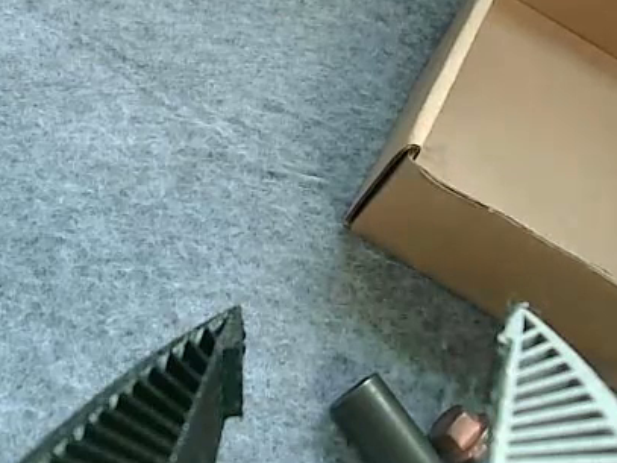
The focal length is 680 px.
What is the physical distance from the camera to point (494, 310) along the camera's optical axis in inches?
9.11

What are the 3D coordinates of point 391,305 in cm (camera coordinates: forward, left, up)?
(22.7, -2.7, -2.4)

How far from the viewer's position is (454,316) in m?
0.232

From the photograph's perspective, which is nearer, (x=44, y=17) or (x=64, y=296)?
(x=64, y=296)

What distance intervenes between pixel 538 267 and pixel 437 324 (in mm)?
41

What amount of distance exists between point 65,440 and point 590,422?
0.233 ft

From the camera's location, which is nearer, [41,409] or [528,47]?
[41,409]

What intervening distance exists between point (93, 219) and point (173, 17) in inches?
3.48

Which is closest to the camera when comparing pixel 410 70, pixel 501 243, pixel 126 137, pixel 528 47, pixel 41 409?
pixel 41 409

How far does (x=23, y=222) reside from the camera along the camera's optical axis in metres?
0.201

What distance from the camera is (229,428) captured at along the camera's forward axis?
0.194 metres

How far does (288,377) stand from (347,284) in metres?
0.038

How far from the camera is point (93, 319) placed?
0.195m

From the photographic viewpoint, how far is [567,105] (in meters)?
0.288

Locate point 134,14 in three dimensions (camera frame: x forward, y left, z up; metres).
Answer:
(0.246, 0.064, 0.079)

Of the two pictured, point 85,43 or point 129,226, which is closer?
point 129,226

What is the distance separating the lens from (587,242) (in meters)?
0.259

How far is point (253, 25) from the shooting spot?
26.1 cm

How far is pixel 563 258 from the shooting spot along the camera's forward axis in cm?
19.5

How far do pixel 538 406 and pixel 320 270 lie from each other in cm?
12.6

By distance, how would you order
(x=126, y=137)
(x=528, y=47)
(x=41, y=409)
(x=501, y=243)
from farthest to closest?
1. (x=528, y=47)
2. (x=126, y=137)
3. (x=501, y=243)
4. (x=41, y=409)

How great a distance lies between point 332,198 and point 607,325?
93 mm

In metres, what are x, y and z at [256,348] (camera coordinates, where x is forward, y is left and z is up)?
(0.206, 0.016, -0.035)
